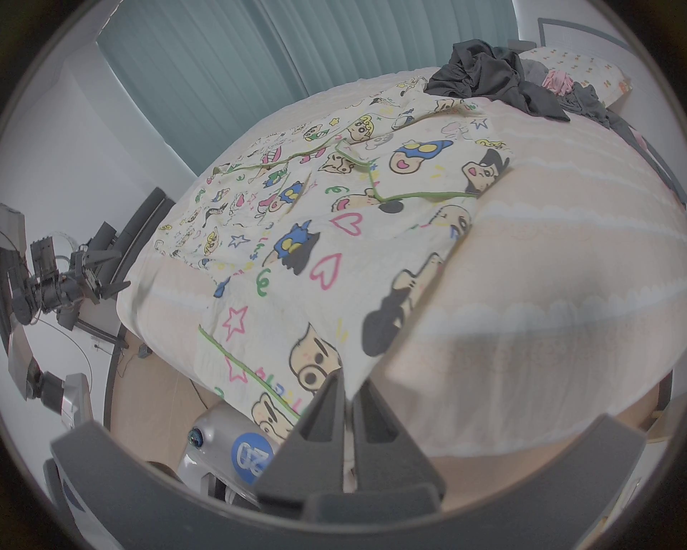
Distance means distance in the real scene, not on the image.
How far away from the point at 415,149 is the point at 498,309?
13.9 cm

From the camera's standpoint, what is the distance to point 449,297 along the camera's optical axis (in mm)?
94

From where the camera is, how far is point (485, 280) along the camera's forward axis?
9.2 centimetres

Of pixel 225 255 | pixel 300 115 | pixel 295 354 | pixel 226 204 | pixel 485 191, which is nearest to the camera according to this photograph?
pixel 295 354

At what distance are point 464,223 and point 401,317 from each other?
7.7 cm

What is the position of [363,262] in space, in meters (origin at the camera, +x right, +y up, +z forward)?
(0.011, 0.007, 0.103)

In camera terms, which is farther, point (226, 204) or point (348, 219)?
point (226, 204)

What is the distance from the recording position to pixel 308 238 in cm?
13.1

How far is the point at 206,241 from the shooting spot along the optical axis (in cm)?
22.7

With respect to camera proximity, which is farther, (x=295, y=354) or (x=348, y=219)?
(x=348, y=219)

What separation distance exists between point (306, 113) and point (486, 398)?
31.03 inches

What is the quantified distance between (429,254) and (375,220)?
0.165 feet

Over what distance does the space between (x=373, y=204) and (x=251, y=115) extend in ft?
6.271

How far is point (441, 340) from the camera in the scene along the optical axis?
85mm

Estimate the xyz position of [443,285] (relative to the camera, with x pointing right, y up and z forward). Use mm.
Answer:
(58, -6, 98)

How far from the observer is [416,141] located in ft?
0.622

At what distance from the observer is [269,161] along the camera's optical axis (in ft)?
0.954

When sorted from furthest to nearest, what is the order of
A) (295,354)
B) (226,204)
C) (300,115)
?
(300,115) > (226,204) > (295,354)

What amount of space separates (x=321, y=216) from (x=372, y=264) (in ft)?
0.230

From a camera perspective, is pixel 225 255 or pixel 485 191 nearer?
pixel 485 191

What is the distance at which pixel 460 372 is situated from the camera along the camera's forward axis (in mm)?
75

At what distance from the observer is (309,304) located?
107mm

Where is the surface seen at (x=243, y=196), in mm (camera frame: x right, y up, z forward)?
(-157, 125, 258)
